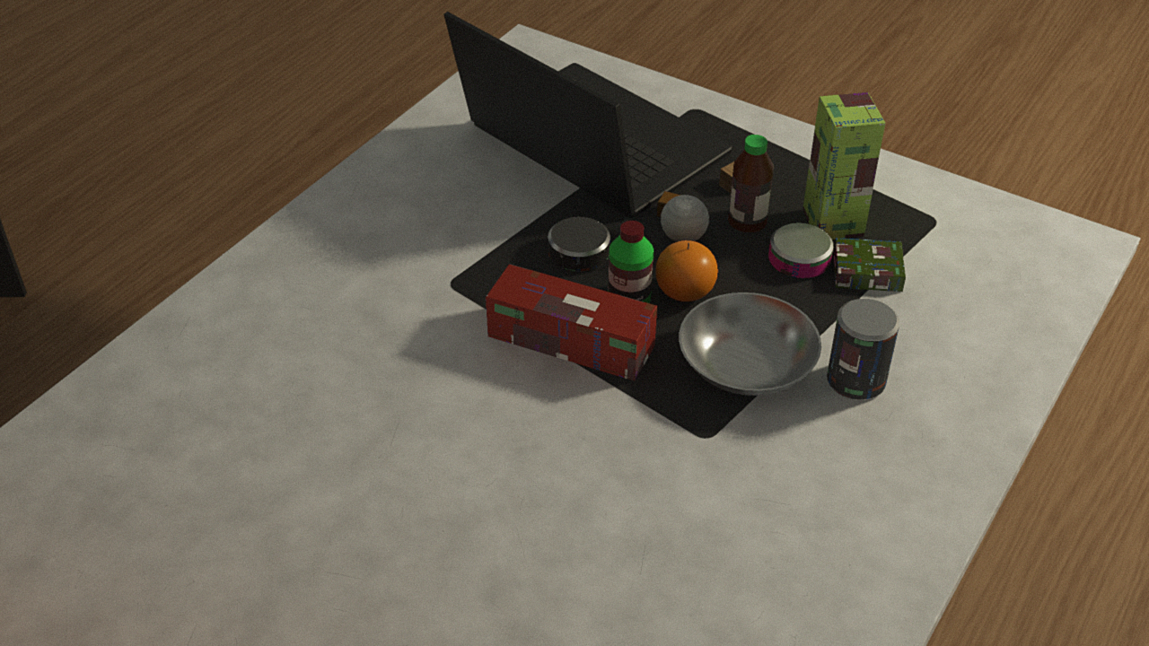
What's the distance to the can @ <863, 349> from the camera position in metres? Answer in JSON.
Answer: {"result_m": 1.64}
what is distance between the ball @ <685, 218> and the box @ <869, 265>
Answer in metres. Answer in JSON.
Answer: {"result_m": 0.26}
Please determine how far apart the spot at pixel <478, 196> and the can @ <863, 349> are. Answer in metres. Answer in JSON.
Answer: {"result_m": 0.64}
